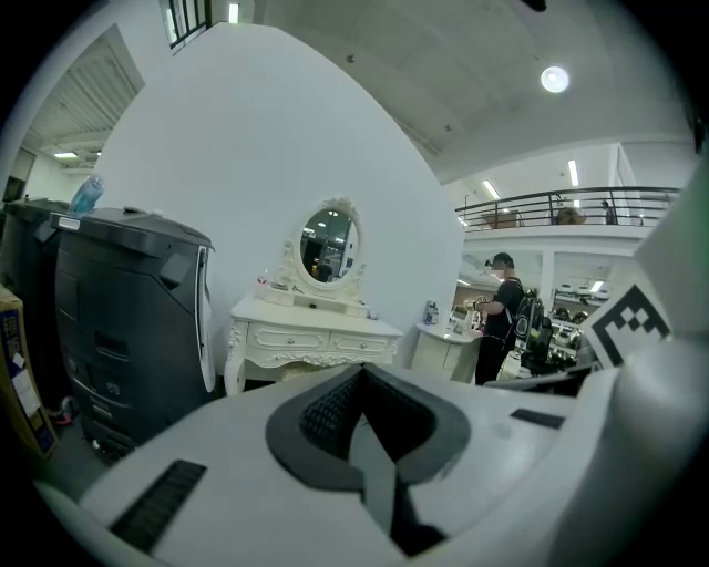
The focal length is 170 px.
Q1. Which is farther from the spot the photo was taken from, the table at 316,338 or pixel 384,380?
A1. table at 316,338

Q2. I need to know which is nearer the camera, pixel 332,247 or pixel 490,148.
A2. pixel 332,247

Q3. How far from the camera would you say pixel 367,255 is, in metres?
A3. 1.35

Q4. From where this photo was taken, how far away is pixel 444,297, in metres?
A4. 1.93

